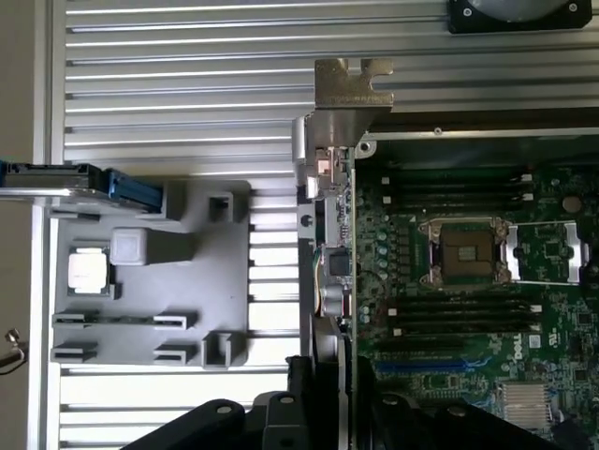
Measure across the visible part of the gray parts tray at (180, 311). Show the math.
True size ≈ 21.8 cm
Opposite edges: (57, 269), (247, 275)
Size in the image = √((247 − 57)² + (275 − 269)²) = 190 px
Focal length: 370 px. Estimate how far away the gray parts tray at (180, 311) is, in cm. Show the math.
Distance from the camera = focal length × true size ÷ size in the image = 370 × 21.8 ÷ 190 = 42.5 cm
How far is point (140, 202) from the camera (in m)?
0.347
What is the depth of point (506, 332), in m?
0.382
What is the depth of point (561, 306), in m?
0.388
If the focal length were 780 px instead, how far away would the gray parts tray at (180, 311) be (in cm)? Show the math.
Distance from the camera = focal length × true size ÷ size in the image = 780 × 21.8 ÷ 190 = 89.5 cm
